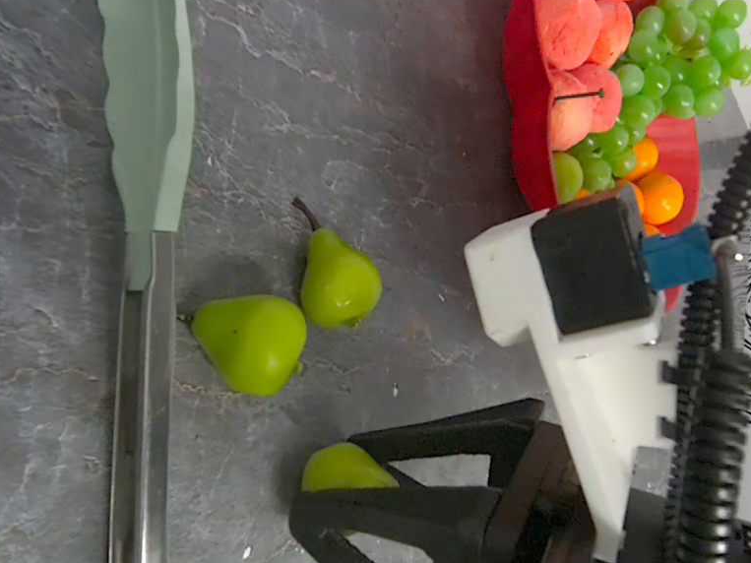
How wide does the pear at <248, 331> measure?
My estimate is 3.0 centimeters.

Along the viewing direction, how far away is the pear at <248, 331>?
It's roughly 20.2 centimeters from the lens.

